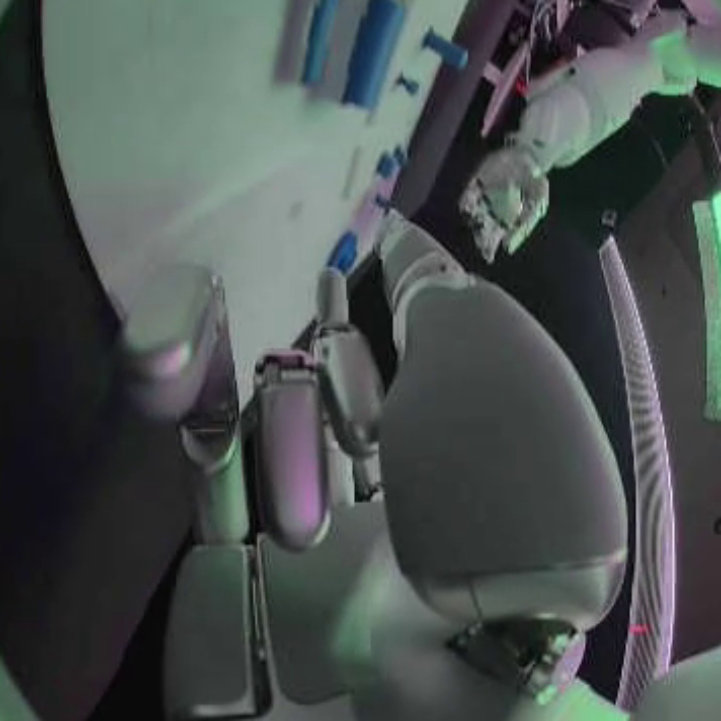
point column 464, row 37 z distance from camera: 0.270 metres
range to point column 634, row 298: 1.565 metres
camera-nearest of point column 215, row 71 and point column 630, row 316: Point column 215, row 71
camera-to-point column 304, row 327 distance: 0.389 metres
